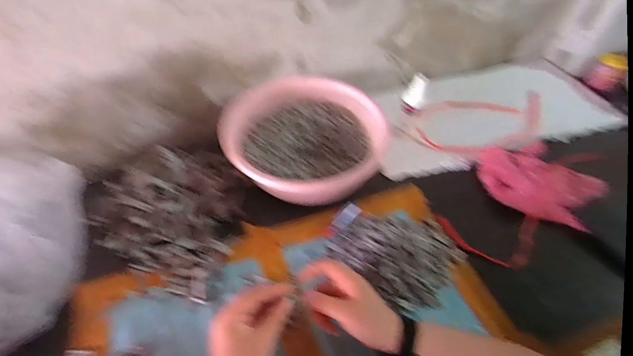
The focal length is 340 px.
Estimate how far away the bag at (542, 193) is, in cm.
55.8
